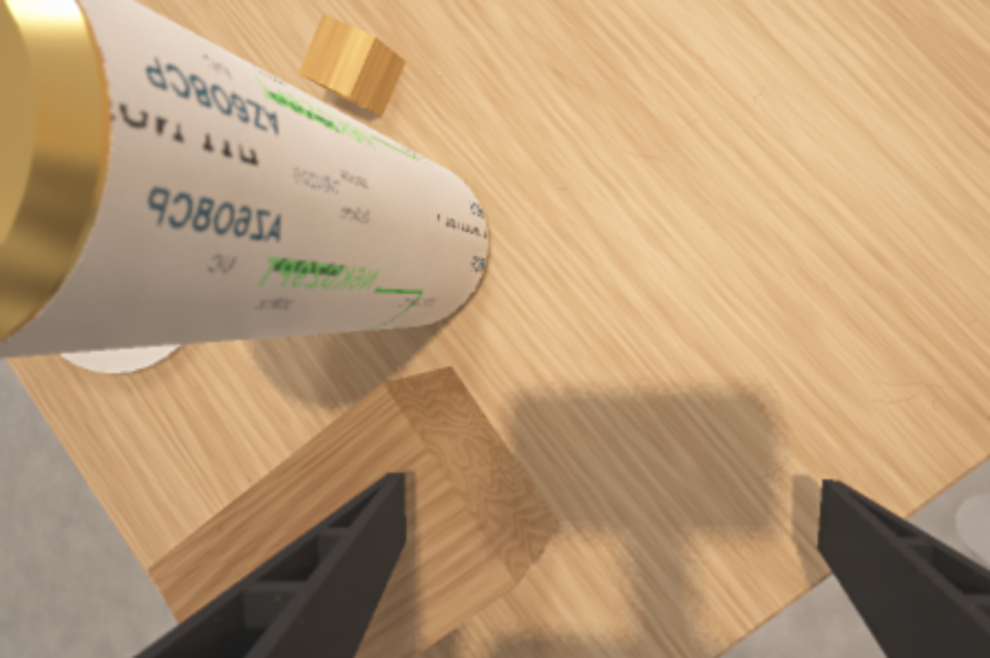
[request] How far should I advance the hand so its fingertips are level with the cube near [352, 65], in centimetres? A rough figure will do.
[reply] approximately 6 cm
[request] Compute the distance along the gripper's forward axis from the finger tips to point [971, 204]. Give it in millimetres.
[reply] approximately 34 mm
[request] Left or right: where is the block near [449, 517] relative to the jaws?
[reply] left
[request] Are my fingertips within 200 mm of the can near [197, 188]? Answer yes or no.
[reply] yes
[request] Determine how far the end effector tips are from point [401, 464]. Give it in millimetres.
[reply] approximately 53 mm
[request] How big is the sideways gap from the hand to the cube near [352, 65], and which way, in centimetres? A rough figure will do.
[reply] left: 8 cm
